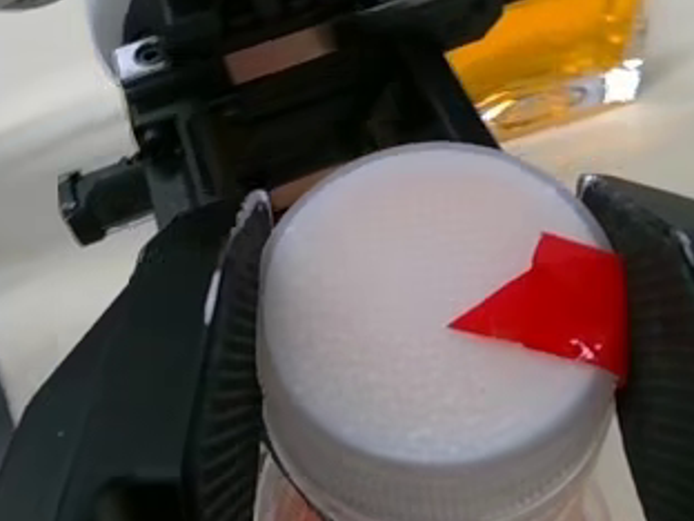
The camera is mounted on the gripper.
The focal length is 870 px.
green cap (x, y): Not in this picture
the spot at pixel (x=205, y=286) z distance from camera (centimetres): 7.8
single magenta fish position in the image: No single magenta fish in this image
cap pixel: (x=430, y=335)
